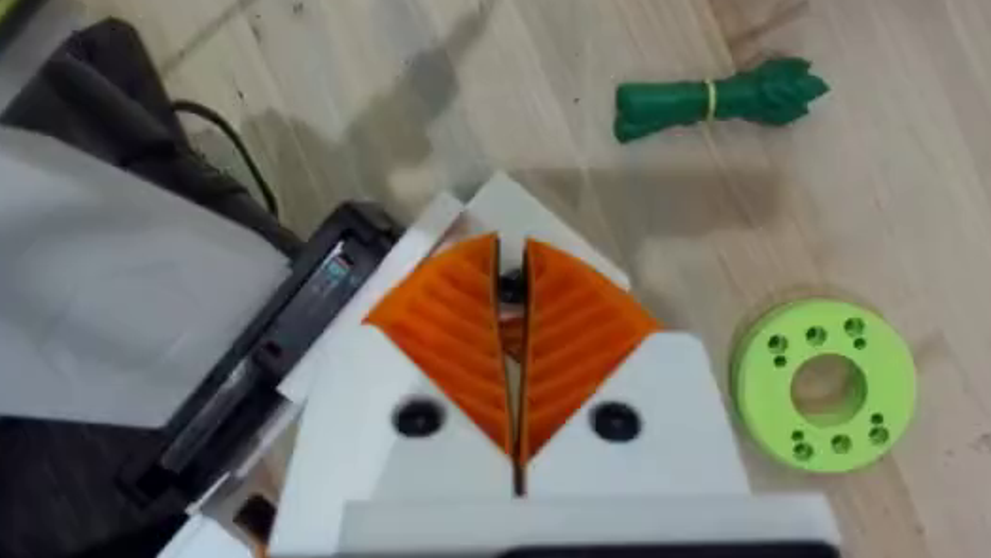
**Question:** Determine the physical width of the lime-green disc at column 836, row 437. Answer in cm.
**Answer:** 8.9

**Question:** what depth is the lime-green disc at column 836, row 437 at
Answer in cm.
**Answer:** 36.0

